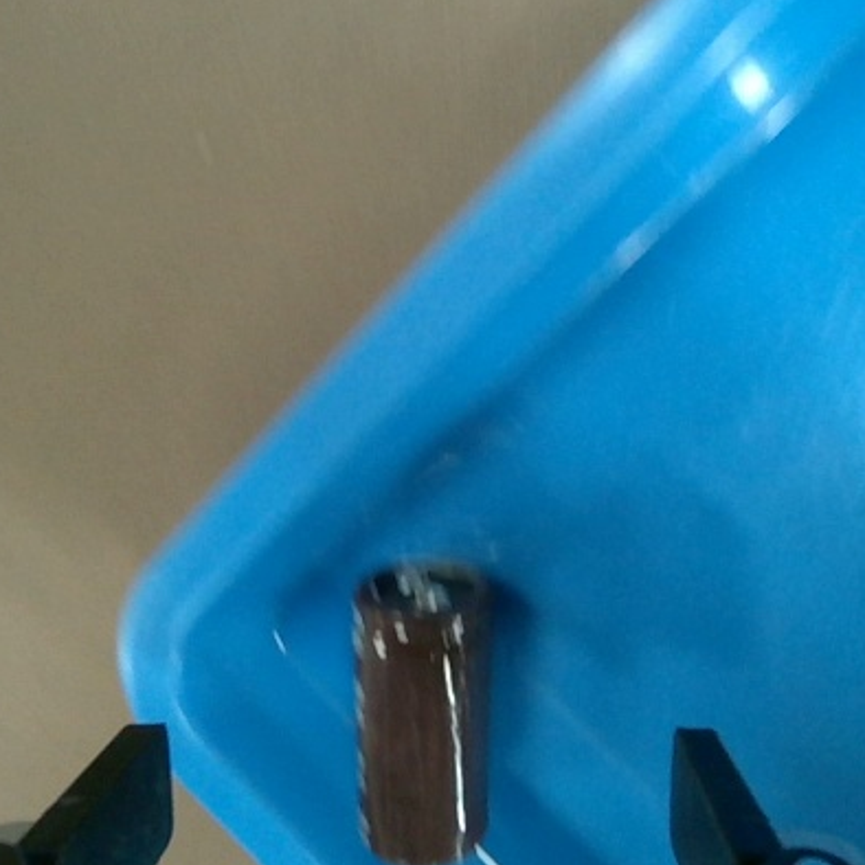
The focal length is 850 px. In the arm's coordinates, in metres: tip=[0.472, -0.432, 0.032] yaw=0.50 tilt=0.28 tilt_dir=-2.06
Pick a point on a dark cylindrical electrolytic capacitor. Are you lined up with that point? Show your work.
Dark cylindrical electrolytic capacitor: at (418, 719)
Going straight down, the gripper lands at: (423, 770)
Offset right in the picture ~ 0.000 m
Offset up in the picture ~ 0.012 m
Picture right, in the arm's axes = (cos(yaw), sin(yaw)) = (cos(0.50), sin(0.50)) = (0.878, 0.479)
Picture up, in the arm's axes = (-sin(yaw), cos(yaw)) = (-0.479, 0.878)
Move = offset right * picture right + offset up * picture up = 0.000 * (0.878, 0.479) + 0.012 * (-0.479, 0.878) = (-0.006, 0.011) m
Target = tip + move = (0.472, -0.432) + (-0.006, 0.011) = (0.466, -0.421) m
Length of the move = sqrt((-0.006)**2 + 0.011**2) = 0.013 m
Lined up (within 0.02 m)? 0.013 < 0.02, so yes
